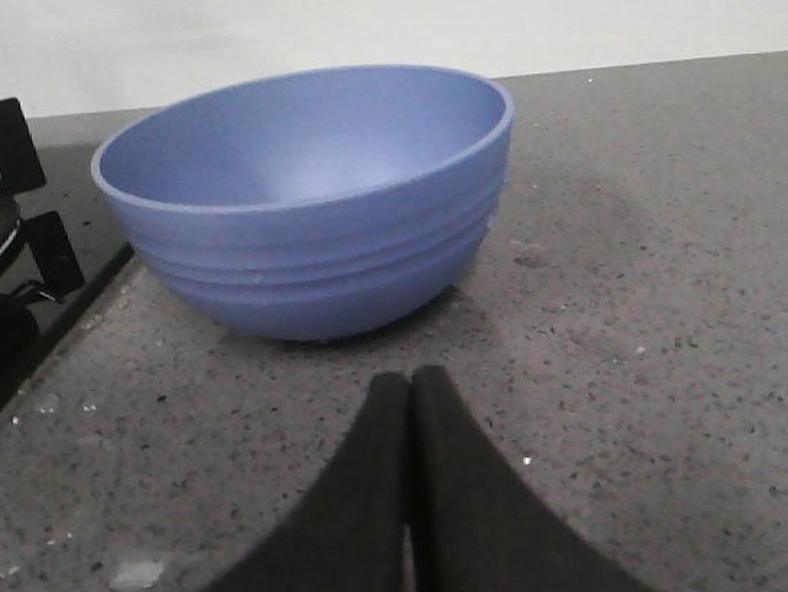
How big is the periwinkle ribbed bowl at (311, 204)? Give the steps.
Real size ≈ 12.2 cm
Edges: (126, 235), (503, 176)
Apparent size = √((503 − 126)² + (235 − 176)²) = 382 px
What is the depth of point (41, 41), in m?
0.566
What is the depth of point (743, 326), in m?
0.243
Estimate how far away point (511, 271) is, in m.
0.291
